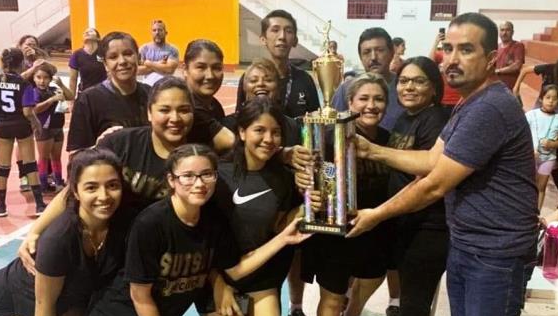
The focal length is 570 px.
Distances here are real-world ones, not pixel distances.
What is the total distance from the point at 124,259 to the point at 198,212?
0.40 m

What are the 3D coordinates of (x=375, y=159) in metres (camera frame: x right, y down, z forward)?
(0.43, 0.01, 2.56)

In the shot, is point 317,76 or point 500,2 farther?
point 500,2

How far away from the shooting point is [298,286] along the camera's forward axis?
3.56 metres

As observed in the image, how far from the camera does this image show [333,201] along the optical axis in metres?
2.55

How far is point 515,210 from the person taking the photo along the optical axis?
7.12 ft

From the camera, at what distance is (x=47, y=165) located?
6555mm

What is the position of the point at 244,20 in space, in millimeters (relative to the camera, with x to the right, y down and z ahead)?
(-1237, -4957, 20867)

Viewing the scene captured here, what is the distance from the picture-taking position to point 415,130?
9.04 ft

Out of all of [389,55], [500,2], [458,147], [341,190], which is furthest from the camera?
[500,2]

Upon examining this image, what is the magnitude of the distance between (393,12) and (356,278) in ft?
57.2

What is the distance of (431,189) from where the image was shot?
7.35 ft

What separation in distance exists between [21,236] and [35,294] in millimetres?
3107

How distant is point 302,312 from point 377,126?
1.40m

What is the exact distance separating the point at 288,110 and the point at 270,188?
1.08 m

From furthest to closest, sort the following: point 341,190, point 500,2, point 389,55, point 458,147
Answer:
point 500,2
point 389,55
point 341,190
point 458,147

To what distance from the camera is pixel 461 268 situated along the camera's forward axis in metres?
2.35

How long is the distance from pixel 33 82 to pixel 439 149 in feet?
17.4

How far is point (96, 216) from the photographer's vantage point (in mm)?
2404

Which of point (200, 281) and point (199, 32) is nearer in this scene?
point (200, 281)

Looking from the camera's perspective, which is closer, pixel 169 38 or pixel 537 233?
pixel 537 233

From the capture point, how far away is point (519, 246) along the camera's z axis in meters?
2.17

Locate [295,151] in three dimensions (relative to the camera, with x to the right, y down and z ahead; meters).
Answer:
(0.07, -0.03, 2.56)
